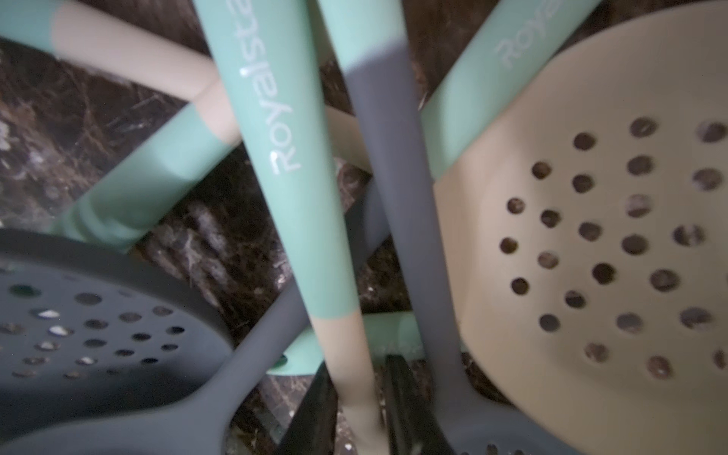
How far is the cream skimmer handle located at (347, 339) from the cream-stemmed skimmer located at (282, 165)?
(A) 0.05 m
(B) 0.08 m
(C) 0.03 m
A
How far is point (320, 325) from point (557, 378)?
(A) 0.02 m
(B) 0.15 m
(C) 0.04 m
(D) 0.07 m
D
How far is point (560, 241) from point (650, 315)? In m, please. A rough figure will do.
0.03 m.
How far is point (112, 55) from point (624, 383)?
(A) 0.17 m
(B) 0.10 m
A
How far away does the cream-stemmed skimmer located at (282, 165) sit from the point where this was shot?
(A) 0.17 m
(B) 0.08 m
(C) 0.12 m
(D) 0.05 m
D
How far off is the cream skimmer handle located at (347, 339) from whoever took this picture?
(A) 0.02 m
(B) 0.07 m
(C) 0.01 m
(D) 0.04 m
B
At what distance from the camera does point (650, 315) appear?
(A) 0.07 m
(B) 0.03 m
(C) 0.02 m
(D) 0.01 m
A
